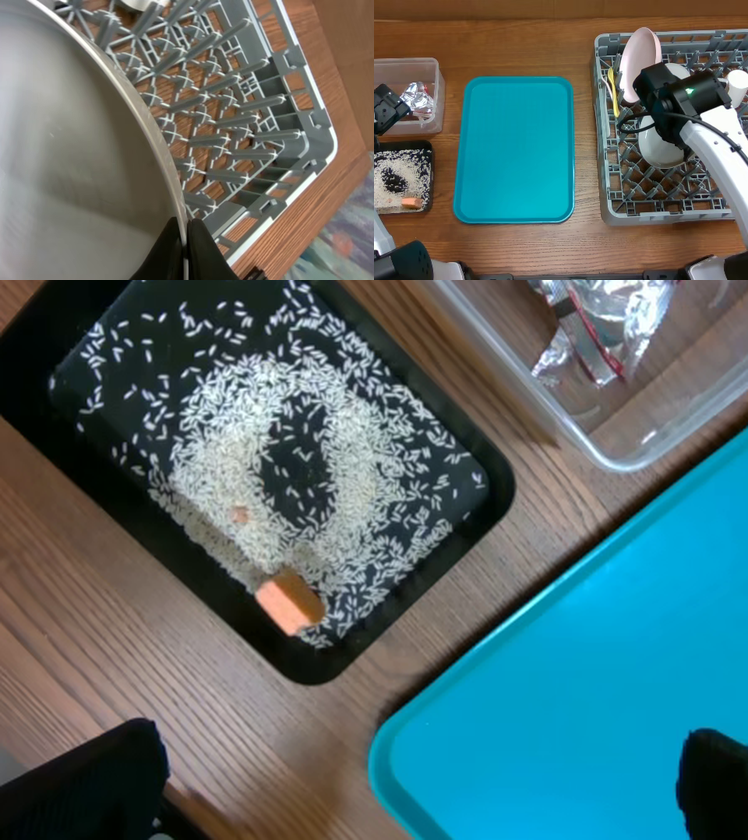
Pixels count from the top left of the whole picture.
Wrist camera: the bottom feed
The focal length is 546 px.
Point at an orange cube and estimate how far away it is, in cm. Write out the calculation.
Position in the image: (290, 603)
Opposite edges: (270, 579), (312, 627)
Apparent size = √((312 - 270)² + (627 - 579)²) = 64 px
Physical size ≈ 3.8 cm
Depth = focal length × physical size / apparent size = 546 × 3.8 / 64 = 32.4 cm
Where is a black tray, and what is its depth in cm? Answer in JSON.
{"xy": [21, 356], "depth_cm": 31.1}
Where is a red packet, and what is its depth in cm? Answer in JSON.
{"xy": [601, 357], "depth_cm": 32.0}
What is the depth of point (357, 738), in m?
0.381
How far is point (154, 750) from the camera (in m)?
0.094
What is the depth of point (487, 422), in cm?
34.6
